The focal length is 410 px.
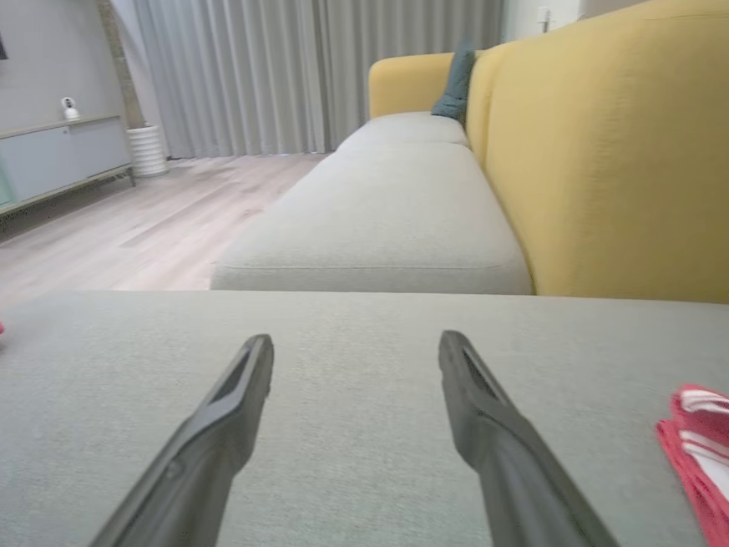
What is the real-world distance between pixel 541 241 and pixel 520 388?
41.5 centimetres

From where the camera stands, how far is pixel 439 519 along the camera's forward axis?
0.229 m

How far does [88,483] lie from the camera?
265 mm

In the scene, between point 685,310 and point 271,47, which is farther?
point 271,47

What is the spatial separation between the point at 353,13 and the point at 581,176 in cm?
349.6

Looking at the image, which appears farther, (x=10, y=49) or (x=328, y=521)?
(x=10, y=49)

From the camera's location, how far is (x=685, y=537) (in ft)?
0.699

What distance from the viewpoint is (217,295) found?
538mm

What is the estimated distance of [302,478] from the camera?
25.7 centimetres

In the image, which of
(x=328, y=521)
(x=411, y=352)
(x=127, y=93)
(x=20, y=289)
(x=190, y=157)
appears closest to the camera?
(x=328, y=521)

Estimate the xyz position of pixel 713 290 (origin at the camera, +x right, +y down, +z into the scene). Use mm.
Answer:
(463, 22, 548)

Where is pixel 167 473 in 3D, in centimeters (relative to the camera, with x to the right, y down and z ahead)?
(-3.2, 3.2, 6.2)

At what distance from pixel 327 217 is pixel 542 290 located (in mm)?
410

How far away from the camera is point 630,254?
55.0cm

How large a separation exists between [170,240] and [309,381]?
1.781 meters

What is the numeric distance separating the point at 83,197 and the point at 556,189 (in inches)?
127.22

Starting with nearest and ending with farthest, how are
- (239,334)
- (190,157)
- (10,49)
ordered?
(239,334) → (10,49) → (190,157)

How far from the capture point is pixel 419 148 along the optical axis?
1.518 meters

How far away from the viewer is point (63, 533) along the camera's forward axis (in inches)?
9.21

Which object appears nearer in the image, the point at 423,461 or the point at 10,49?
the point at 423,461

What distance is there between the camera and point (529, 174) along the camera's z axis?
31.38 inches

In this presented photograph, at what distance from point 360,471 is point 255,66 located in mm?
4047

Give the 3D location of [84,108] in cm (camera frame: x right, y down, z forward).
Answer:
(-208.5, -122.7, 306.4)
